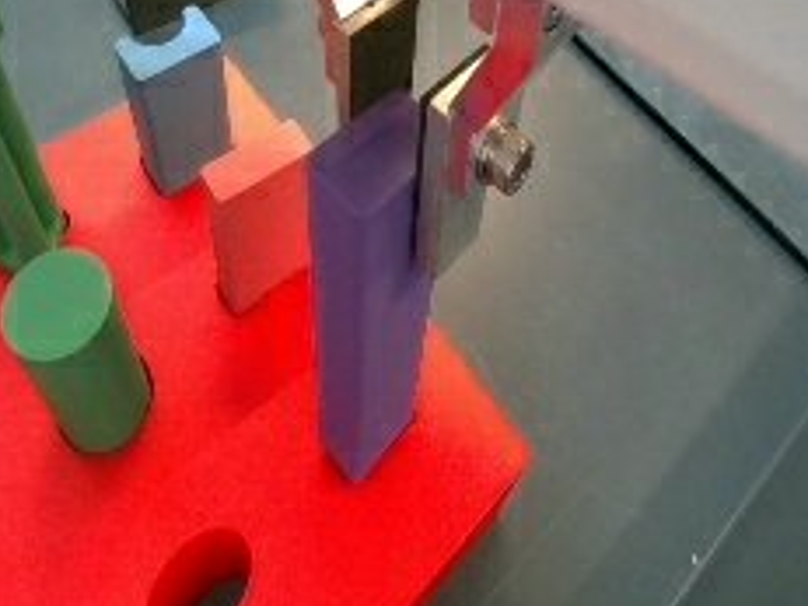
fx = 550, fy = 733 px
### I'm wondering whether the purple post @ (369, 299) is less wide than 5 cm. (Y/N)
Y

